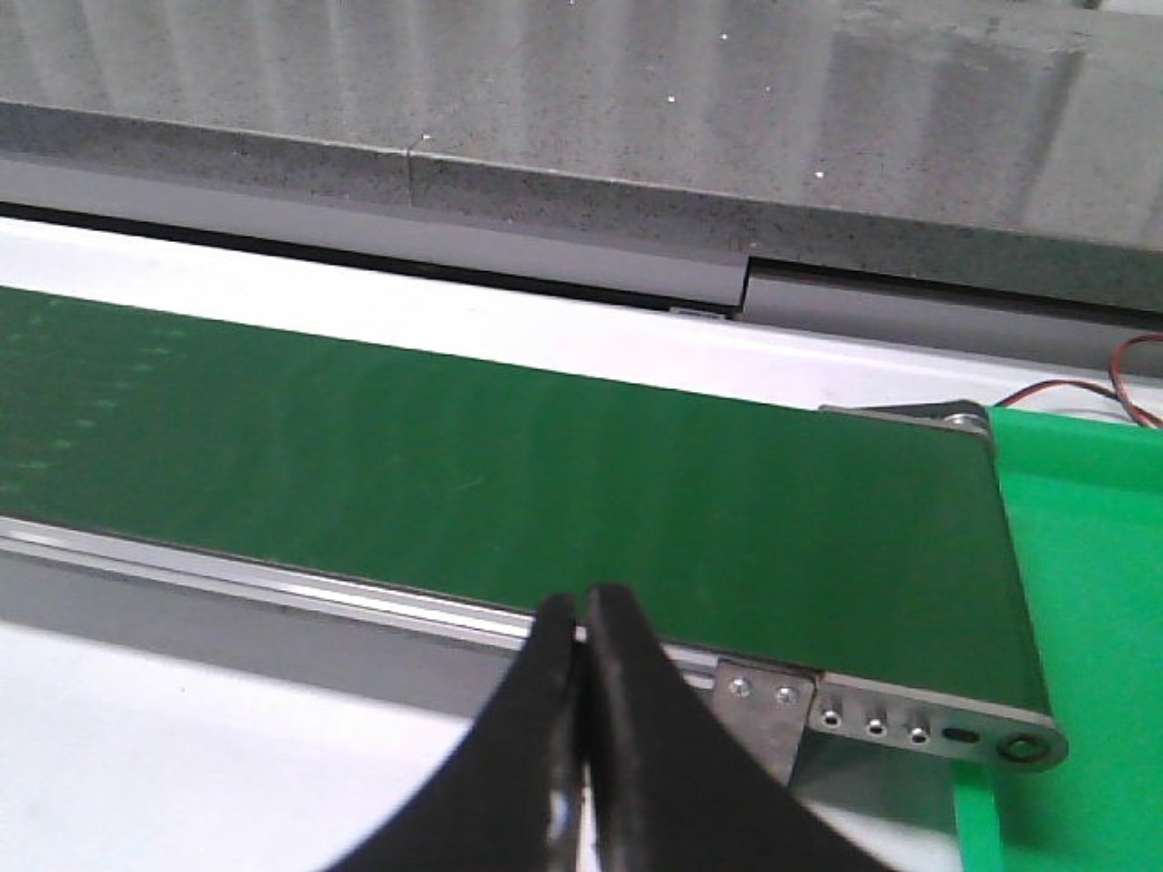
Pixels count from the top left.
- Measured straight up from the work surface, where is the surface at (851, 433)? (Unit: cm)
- 7.3 cm
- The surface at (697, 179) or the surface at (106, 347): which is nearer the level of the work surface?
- the surface at (106, 347)
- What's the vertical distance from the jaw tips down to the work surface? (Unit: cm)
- 23.2 cm
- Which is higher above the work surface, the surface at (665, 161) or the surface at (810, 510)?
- the surface at (665, 161)
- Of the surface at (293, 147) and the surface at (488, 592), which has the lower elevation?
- the surface at (488, 592)
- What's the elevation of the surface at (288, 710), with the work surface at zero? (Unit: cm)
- 0.0 cm
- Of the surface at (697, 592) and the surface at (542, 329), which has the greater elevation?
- the surface at (697, 592)
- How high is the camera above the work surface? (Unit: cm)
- 32.9 cm
